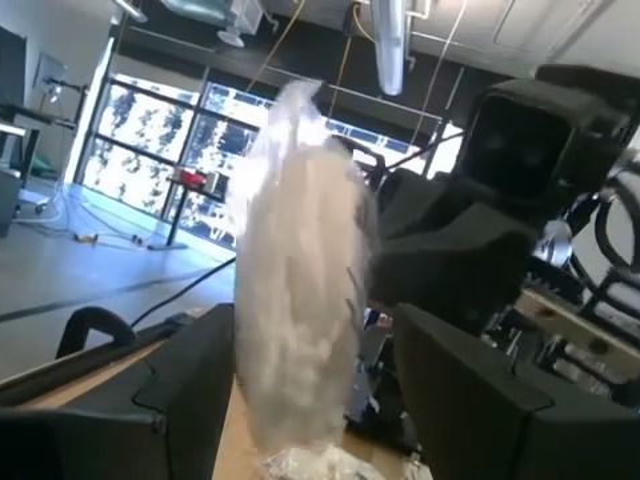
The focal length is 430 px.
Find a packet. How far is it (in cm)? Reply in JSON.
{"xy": [299, 267], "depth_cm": 10.7}
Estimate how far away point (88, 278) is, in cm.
325.1
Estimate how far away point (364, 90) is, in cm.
427.4
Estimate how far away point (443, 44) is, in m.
3.834
